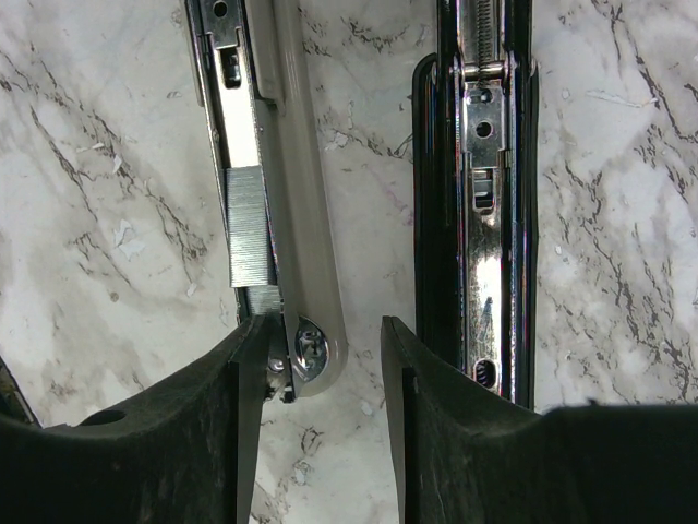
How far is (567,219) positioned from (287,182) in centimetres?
9.2

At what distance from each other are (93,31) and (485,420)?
0.595ft

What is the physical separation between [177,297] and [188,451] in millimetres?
127

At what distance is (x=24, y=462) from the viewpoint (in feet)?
0.129

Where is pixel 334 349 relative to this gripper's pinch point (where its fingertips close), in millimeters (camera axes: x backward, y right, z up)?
(-23, 1, -12)

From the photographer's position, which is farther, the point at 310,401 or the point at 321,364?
the point at 310,401

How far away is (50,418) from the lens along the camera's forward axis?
21.5 centimetres

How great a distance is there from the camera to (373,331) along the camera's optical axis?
0.579 ft

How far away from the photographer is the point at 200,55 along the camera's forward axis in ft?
0.444

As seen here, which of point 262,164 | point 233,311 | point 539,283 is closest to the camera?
point 262,164

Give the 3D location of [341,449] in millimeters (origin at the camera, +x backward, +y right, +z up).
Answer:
(-192, -3, -76)

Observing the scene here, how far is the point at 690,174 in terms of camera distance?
14.6cm

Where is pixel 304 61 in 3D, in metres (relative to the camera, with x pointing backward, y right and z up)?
(-0.156, -0.015, 0.066)

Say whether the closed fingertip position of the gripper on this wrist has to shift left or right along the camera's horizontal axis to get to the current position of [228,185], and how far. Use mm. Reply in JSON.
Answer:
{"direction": "left", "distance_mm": 29}

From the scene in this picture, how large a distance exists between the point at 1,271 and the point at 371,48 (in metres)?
0.178

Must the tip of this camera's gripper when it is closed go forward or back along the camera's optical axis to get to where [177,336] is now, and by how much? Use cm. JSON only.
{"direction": "forward", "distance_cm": 4.3}

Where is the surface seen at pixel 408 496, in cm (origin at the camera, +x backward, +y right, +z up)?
(-9.1, 1.1, -4.5)

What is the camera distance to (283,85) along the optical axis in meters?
0.149

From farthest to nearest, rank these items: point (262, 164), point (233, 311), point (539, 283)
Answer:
point (233, 311), point (539, 283), point (262, 164)

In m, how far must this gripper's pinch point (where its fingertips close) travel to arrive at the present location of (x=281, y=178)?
0.048

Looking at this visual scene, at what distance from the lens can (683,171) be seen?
0.146 meters

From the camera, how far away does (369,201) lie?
165 mm

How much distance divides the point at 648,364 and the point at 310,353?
11.6 cm

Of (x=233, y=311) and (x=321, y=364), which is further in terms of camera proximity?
(x=233, y=311)

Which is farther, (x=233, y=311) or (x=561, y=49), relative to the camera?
(x=233, y=311)

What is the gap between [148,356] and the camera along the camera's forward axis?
19.7cm

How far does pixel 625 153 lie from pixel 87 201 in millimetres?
192
